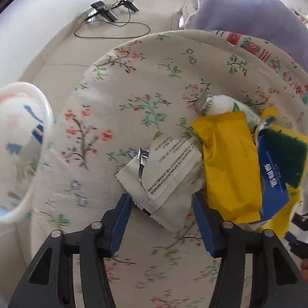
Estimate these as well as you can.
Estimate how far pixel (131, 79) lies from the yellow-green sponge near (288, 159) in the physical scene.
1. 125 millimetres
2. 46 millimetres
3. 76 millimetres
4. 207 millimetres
4

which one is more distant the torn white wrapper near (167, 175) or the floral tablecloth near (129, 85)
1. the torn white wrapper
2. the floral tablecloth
2

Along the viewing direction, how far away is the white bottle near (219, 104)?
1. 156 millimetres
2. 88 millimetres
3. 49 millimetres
1

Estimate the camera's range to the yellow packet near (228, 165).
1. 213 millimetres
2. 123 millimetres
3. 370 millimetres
2

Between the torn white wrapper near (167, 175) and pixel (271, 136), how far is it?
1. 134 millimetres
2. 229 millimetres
1

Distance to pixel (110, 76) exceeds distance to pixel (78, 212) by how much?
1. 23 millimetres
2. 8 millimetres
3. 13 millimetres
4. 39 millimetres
4

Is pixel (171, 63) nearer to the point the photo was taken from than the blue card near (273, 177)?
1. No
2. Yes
1

